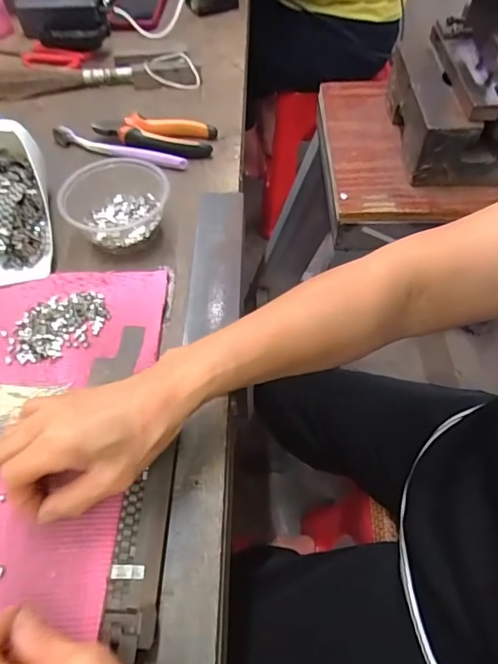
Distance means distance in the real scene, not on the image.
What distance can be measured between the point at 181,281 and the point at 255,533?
659mm

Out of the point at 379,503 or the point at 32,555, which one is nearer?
the point at 32,555

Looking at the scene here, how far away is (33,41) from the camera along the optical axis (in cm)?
70.1

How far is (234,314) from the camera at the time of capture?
431mm

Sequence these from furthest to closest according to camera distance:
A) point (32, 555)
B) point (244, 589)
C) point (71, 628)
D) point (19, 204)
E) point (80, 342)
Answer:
point (244, 589) → point (19, 204) → point (80, 342) → point (32, 555) → point (71, 628)

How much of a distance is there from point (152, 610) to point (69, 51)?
0.759 metres

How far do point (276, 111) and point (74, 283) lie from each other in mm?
1076

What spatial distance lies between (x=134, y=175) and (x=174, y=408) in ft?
0.983

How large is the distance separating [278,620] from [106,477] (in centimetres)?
33.7

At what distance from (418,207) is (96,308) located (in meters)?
0.392

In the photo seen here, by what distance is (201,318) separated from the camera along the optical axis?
1.402 ft

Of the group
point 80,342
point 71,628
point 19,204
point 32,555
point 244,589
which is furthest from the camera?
point 244,589

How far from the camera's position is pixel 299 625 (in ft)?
1.654

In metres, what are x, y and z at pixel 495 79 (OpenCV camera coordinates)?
(0.285, -0.292, 0.539)

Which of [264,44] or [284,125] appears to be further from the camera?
[284,125]

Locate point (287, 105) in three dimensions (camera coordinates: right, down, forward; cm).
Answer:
(10.6, -62.1, 127.5)

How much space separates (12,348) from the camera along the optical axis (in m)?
0.402

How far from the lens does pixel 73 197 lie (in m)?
0.491

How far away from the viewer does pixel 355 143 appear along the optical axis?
63.2 cm

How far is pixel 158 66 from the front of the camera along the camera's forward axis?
2.119ft

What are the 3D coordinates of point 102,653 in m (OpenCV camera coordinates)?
(-0.077, 0.168, 0.243)

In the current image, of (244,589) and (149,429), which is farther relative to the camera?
(244,589)

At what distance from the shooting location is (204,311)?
1.413 feet
